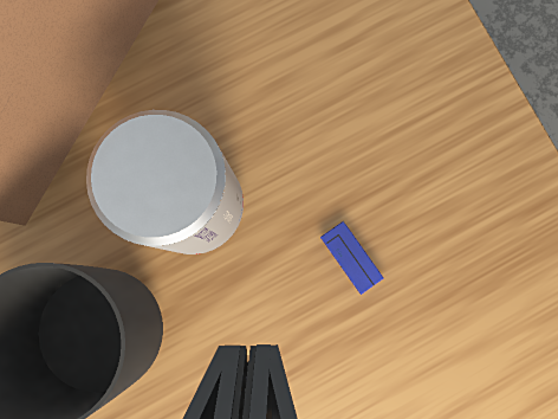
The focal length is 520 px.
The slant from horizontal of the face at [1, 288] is 89 deg.
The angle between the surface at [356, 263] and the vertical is 90 deg.
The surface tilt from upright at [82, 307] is 90 deg.
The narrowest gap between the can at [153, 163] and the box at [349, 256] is 59 millimetres.
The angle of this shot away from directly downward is 8 deg.
